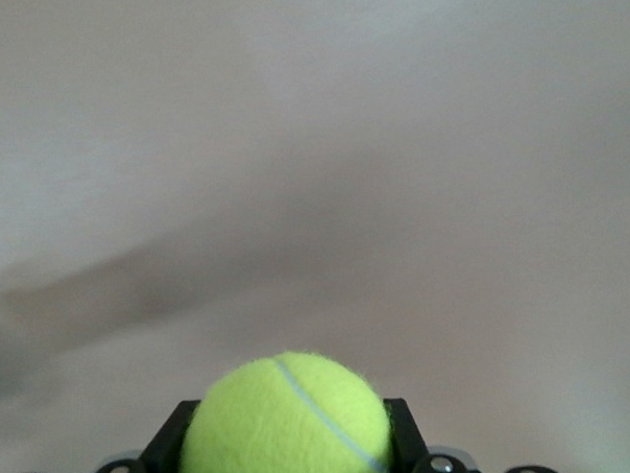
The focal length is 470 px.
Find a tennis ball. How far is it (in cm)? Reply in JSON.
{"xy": [287, 450], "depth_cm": 11.8}
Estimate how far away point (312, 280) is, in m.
0.442
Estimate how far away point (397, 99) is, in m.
0.380
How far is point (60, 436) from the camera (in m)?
0.529
